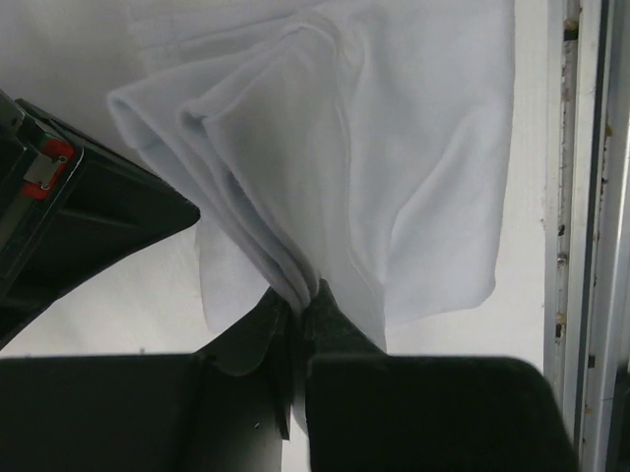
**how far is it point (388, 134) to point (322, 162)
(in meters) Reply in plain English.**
The vector from point (388, 134) to point (322, 162) has a length of 0.038 m.

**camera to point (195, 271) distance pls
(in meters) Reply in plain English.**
The camera is separated from point (195, 271) by 0.224 m.

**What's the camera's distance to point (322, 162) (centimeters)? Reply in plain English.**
The distance between the lens and point (322, 162) is 17.5 cm.

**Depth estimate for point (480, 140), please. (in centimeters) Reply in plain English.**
From the lens, point (480, 140) is about 19.2 cm away.

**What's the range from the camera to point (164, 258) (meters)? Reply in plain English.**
From where the picture was taken, point (164, 258) is about 0.220 m away.

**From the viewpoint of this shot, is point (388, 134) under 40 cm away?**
yes

